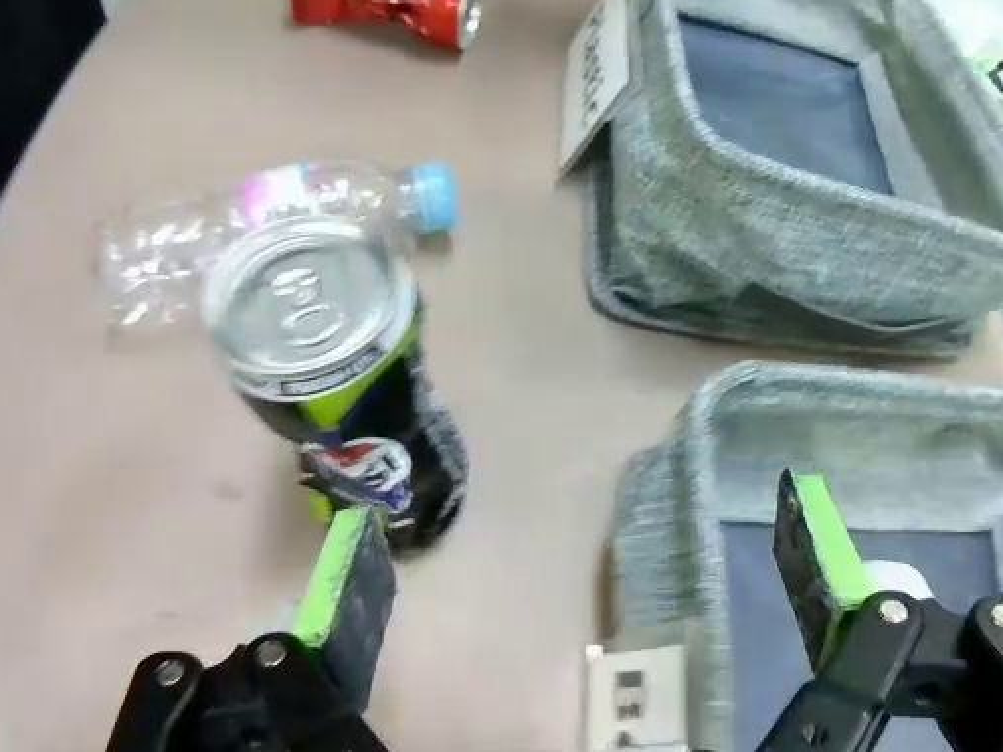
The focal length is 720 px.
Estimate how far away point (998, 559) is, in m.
0.295
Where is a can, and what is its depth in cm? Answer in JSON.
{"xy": [309, 301], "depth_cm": 17.4}
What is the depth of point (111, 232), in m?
0.277
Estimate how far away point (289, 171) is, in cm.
29.3
